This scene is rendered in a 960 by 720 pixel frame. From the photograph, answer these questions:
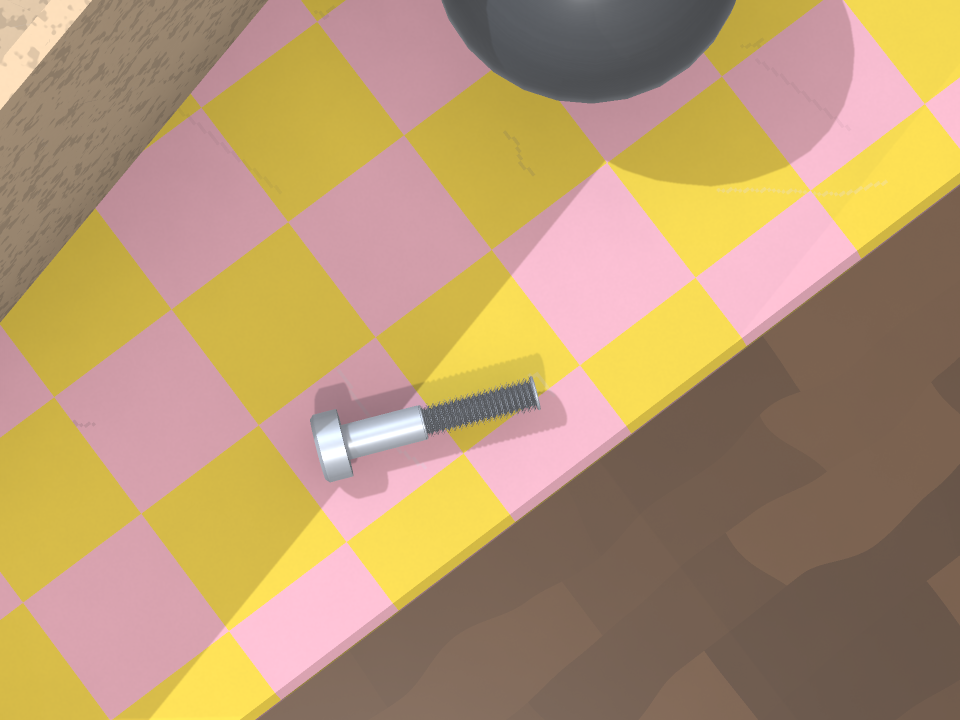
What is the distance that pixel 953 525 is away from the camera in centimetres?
122.3

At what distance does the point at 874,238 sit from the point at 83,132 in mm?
177

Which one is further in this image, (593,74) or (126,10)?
(593,74)

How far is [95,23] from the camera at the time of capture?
1.601 ft

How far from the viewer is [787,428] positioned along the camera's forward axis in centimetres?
122.7

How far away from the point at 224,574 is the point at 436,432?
0.185 ft

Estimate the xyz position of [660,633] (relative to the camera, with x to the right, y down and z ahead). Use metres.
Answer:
(0.082, 0.125, 1.219)

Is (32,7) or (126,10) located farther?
(32,7)

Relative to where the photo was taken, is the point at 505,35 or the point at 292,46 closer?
the point at 505,35

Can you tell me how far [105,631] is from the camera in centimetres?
58.5

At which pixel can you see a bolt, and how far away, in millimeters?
[409, 425], 578 millimeters

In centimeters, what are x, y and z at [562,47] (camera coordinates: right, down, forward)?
(1.7, -6.3, 54.3)

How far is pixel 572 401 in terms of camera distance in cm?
59.0

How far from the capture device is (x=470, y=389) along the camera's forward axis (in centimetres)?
59.0

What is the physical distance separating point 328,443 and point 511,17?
101 millimetres

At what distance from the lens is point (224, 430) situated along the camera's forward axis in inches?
23.19

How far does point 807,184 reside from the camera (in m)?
0.594

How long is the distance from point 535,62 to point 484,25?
0.013 m
